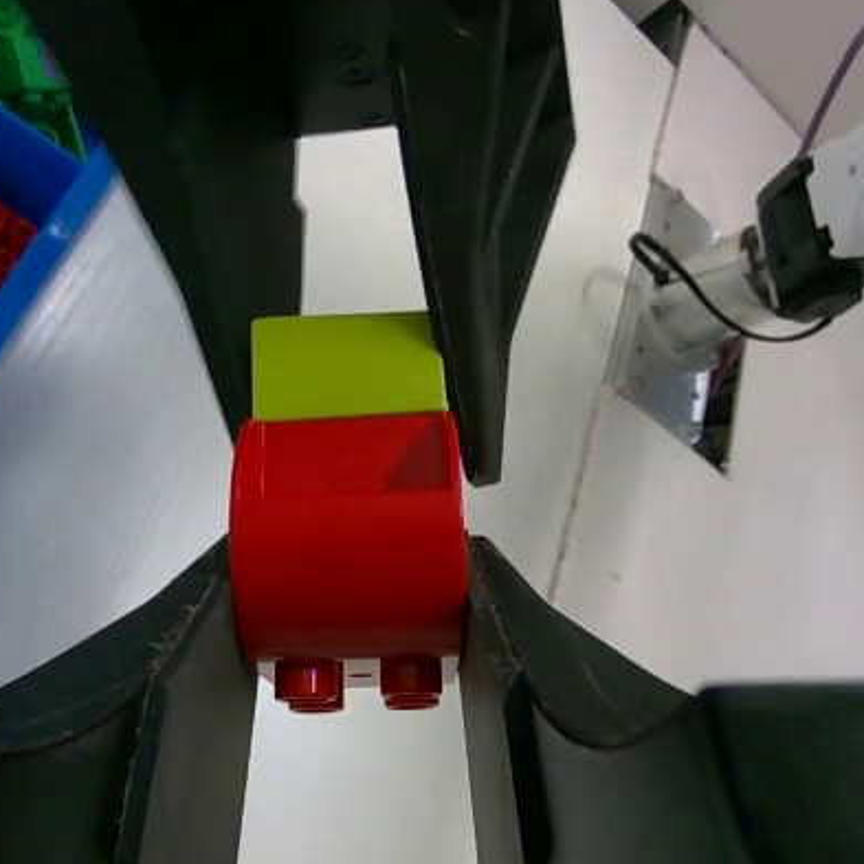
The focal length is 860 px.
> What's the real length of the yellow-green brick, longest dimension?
approximately 0.031 m
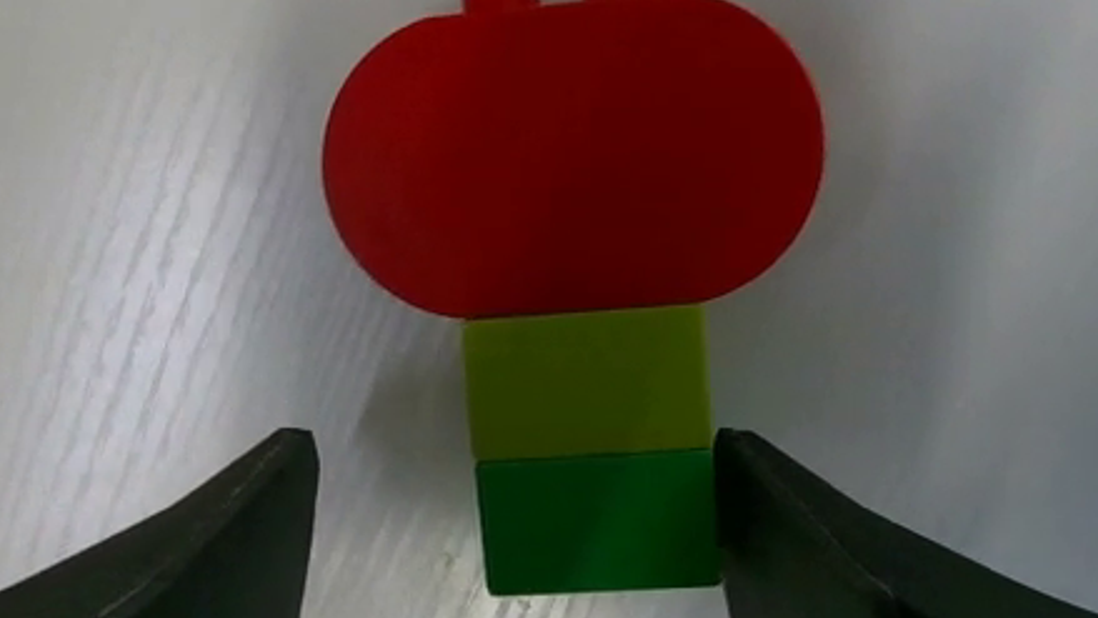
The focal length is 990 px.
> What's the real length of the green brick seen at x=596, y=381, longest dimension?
approximately 0.030 m
